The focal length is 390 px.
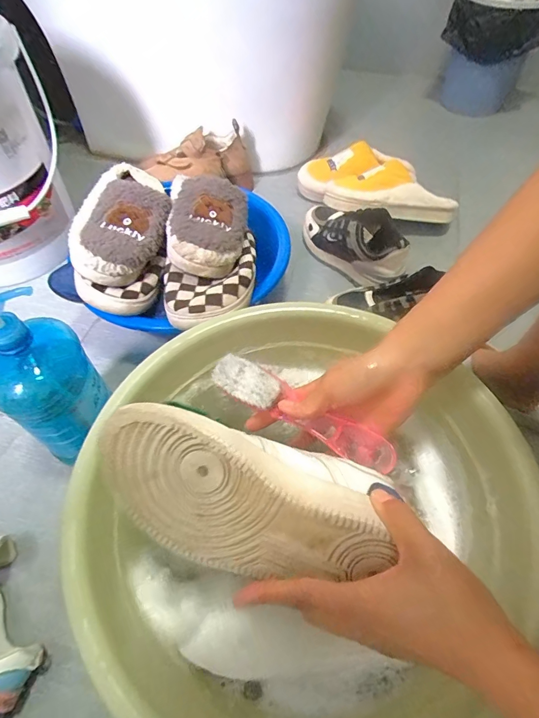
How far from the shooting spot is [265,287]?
56.8cm

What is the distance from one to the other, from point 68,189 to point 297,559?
2.402 feet

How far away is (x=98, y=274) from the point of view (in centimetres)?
49.7

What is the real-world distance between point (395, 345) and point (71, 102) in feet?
2.769

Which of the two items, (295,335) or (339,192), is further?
(339,192)

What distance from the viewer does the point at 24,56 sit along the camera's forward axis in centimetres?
57.8

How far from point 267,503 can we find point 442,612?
4.79 inches

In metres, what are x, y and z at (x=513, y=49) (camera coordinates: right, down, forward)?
(0.569, -0.722, 0.909)

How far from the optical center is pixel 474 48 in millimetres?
910

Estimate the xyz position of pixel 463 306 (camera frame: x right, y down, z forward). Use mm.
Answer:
(149, -41, 301)

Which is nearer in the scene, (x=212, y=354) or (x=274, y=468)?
(x=274, y=468)

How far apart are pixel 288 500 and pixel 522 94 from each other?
1288mm

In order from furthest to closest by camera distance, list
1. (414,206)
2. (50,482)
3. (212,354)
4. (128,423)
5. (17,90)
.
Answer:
(414,206) → (17,90) → (50,482) → (212,354) → (128,423)

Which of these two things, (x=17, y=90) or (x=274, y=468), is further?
(x=17, y=90)

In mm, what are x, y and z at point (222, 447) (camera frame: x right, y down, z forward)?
(-32, 60, 262)

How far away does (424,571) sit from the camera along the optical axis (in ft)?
0.787

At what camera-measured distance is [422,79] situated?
47.50 inches

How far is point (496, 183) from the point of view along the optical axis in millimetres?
1092

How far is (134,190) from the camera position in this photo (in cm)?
53.1

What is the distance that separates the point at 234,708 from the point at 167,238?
1.676 feet

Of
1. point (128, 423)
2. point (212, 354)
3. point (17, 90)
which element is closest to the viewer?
point (128, 423)

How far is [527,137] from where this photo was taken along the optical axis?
1059 millimetres

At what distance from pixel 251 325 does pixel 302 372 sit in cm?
9.7
